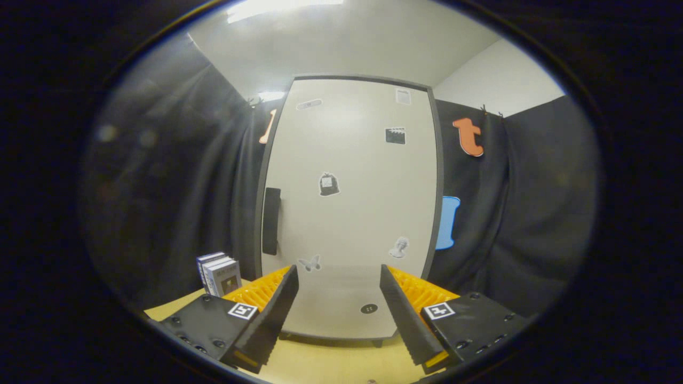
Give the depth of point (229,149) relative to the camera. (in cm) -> roughly 78.9 centimetres
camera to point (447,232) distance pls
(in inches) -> roughly 31.7 inches
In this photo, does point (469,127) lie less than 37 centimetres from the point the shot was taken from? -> no
